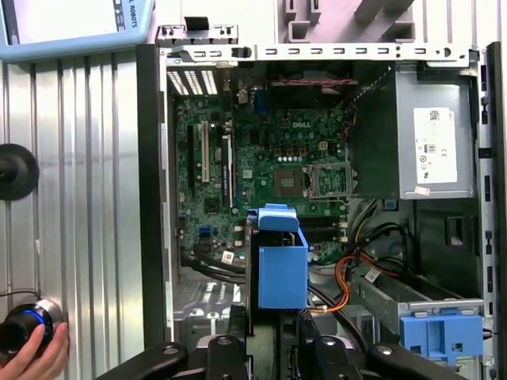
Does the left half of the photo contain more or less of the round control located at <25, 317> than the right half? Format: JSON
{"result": "more"}

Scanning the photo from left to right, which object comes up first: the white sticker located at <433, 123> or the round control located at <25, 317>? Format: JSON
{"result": "the round control"}

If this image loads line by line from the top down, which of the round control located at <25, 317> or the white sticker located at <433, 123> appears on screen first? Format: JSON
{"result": "the white sticker"}

